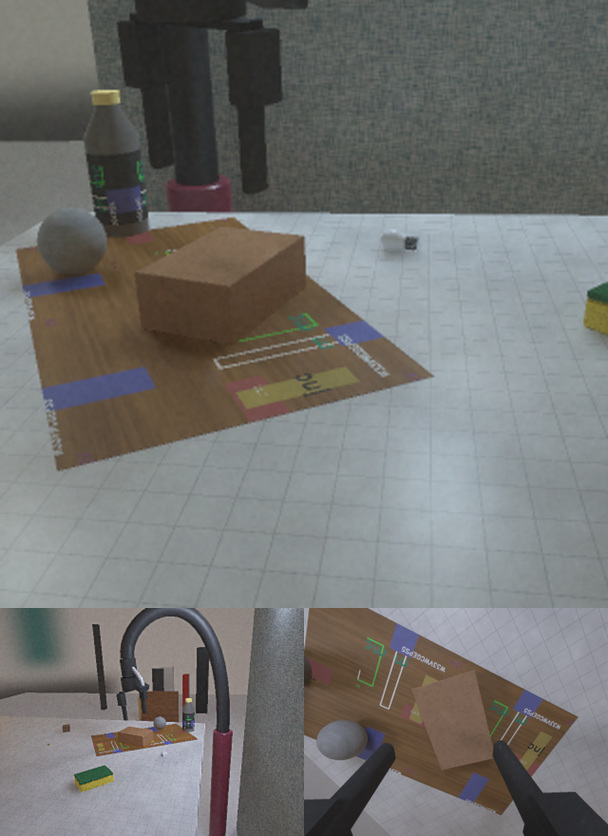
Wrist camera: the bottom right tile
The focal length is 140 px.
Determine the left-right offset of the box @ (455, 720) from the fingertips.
right 13 mm
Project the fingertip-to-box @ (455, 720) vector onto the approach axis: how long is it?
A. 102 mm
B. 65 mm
B
